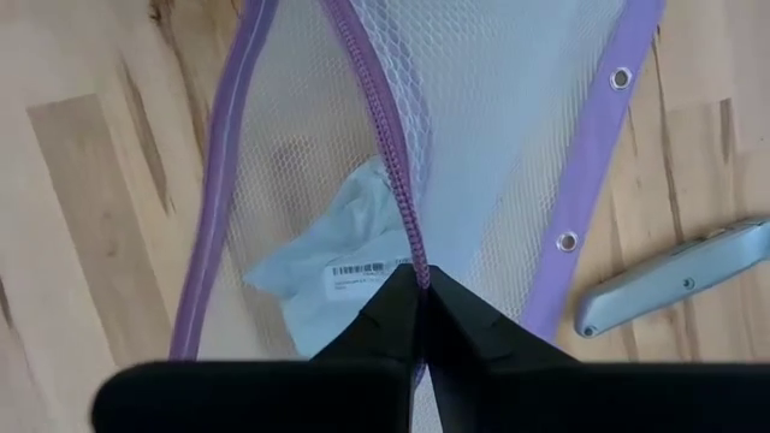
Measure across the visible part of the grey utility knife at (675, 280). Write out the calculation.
True span ≈ 3.0 cm
Endpoints: (663, 253), (682, 297)
Span in pixels = √((682 - 663)² + (297 - 253)²) = 48 px
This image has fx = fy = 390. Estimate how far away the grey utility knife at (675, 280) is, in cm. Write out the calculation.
Distance = focal length × true span / span in pixels = 390 × 3.0 / 48 = 24.4 cm
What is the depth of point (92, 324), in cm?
25.4
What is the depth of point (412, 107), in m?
0.237
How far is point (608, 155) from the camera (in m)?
0.254
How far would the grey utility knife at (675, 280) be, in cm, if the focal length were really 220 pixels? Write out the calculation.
Distance = focal length × true span / span in pixels = 220 × 3.0 / 48 = 13.8 cm
